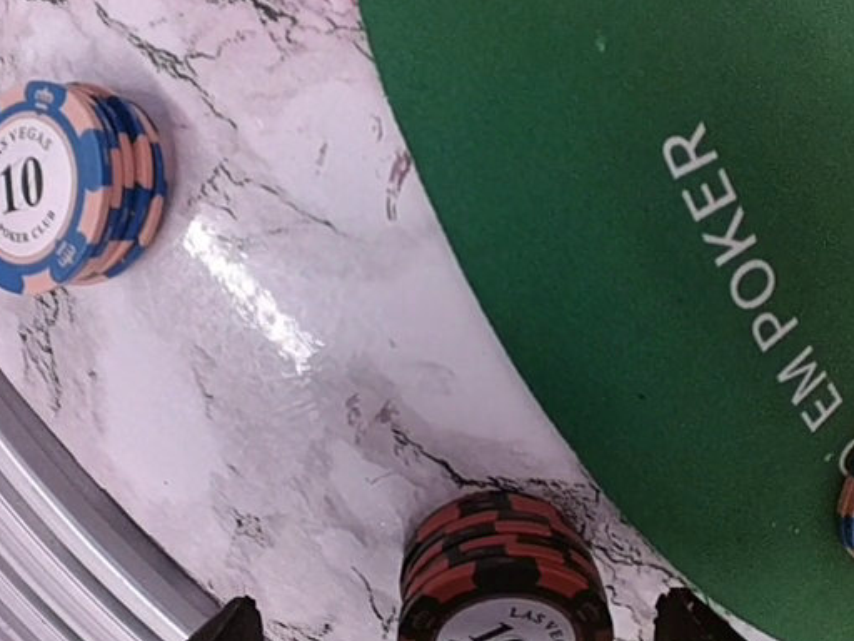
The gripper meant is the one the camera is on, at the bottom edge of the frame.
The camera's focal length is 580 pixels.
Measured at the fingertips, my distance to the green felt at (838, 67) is 13.4 centimetres.
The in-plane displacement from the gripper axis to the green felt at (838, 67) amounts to 7.9 centimetres right and 9.8 centimetres up.
